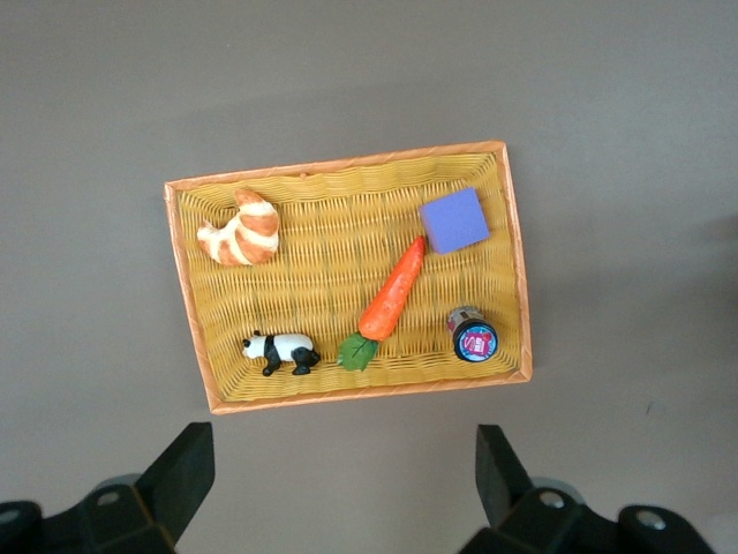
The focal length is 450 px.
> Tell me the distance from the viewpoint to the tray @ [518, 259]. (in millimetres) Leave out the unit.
510
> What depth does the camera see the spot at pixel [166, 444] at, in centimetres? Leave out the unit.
61.9
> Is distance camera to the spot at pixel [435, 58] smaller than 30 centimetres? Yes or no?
no
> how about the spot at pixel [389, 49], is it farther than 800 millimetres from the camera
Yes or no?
no
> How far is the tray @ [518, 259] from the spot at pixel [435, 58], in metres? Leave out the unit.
0.269
